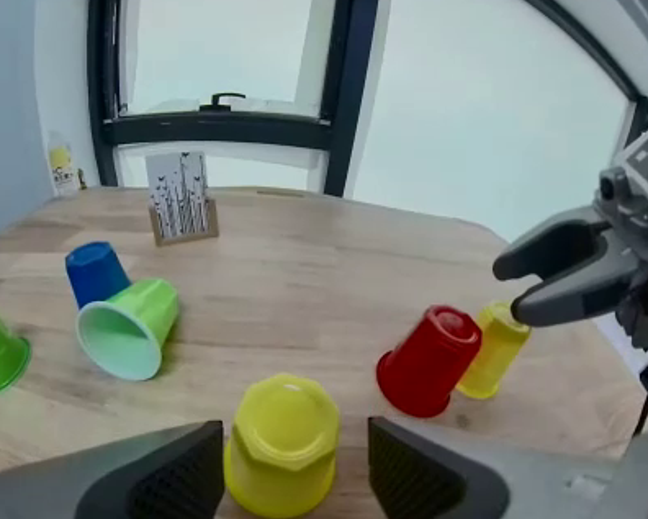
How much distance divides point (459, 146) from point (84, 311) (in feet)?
3.991

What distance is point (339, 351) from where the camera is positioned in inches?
8.93

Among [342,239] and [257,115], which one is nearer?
[342,239]

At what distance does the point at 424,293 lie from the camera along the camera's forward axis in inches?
13.55

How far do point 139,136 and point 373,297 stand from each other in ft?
3.349

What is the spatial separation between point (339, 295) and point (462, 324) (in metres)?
0.155

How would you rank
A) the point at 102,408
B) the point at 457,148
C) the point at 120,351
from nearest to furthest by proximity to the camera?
the point at 102,408
the point at 120,351
the point at 457,148

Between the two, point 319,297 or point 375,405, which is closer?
point 375,405

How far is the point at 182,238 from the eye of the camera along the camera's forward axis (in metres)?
0.351

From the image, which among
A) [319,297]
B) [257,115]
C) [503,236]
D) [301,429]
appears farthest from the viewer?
[503,236]

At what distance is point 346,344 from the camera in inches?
9.30

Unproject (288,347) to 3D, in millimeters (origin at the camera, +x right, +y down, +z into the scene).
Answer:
(-32, 83, 219)

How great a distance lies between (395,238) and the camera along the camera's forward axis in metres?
0.506

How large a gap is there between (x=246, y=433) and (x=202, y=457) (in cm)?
3.0

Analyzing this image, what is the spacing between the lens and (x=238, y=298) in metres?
0.264

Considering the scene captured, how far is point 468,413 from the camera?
18.7cm

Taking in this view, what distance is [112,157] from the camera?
770mm

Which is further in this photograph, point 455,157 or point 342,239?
point 455,157

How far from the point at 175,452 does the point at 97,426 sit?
15.4cm

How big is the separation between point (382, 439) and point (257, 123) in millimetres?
956

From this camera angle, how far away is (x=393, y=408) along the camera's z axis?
0.182 meters

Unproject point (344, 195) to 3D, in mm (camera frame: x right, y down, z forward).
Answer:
(87, -267, 1038)

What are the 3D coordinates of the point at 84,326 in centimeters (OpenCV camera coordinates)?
(-18.2, 4.6, 13.2)
